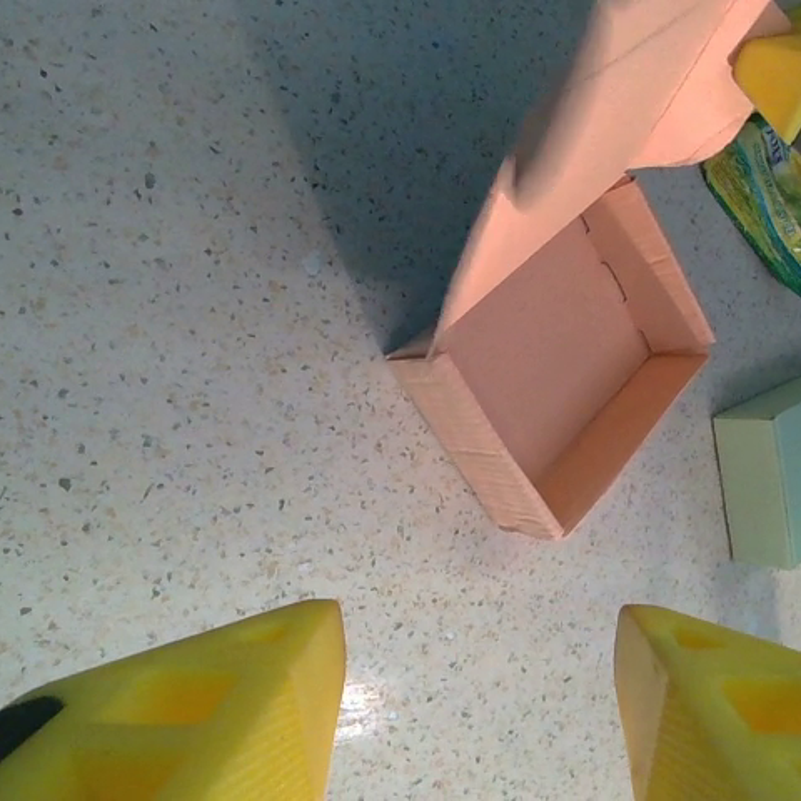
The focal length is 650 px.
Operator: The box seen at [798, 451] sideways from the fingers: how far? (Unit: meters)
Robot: right 0.204 m
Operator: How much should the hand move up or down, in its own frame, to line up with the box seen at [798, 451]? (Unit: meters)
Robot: down 0.145 m
